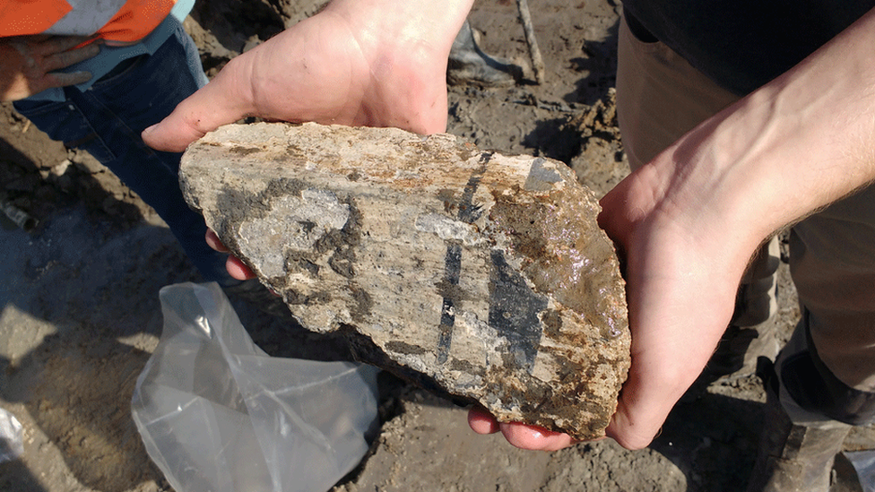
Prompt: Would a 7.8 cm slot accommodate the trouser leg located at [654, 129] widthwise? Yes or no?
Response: no

